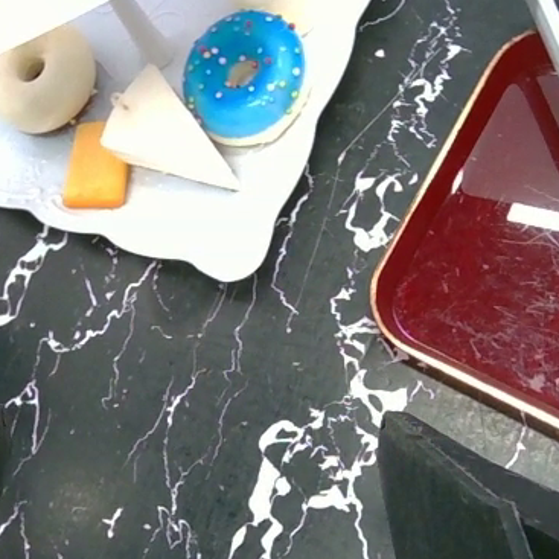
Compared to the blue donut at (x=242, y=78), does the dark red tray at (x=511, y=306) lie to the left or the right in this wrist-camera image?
right
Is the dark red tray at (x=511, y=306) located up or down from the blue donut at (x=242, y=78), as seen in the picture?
down
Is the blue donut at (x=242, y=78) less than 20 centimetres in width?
yes
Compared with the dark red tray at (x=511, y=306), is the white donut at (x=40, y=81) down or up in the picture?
up
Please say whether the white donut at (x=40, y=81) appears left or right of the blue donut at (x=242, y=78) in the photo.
left
